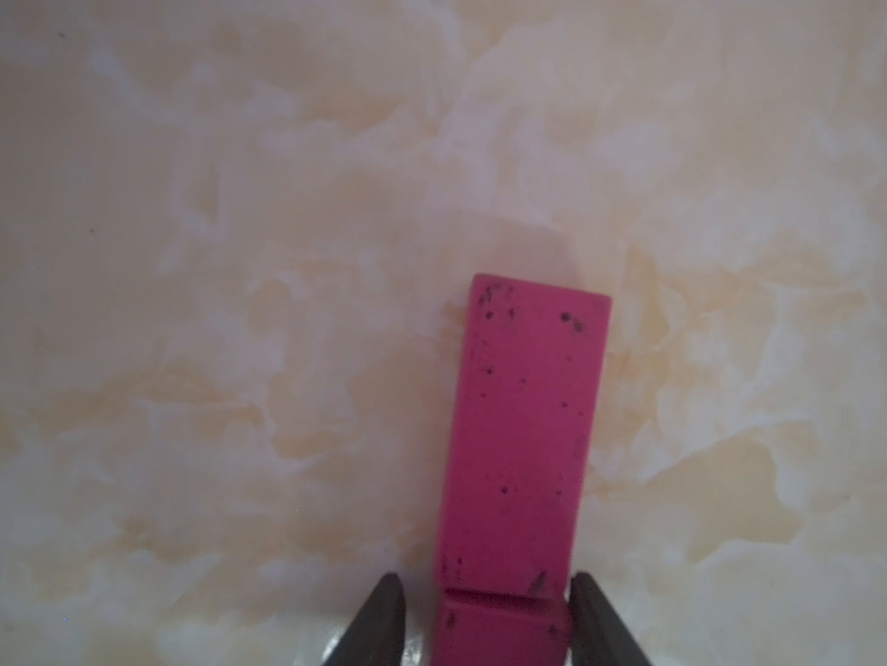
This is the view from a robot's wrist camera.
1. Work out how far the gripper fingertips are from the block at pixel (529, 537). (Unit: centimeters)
~3 centimetres.
